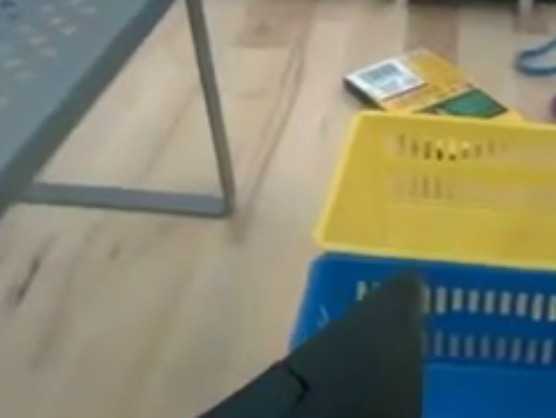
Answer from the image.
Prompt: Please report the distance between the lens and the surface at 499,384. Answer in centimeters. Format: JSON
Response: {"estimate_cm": 32.9}

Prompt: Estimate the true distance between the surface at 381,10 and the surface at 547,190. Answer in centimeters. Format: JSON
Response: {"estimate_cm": 28.1}

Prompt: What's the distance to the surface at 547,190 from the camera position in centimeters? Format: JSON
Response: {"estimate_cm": 39.9}

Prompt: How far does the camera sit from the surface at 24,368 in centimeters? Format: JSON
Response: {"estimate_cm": 37.6}

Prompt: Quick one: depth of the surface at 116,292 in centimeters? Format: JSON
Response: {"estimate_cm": 40.6}

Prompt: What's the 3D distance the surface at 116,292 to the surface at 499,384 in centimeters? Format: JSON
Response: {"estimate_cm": 19.6}

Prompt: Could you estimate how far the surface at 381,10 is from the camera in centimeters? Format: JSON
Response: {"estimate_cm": 62.3}

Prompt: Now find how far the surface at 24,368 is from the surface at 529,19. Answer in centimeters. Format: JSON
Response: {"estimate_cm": 44.9}

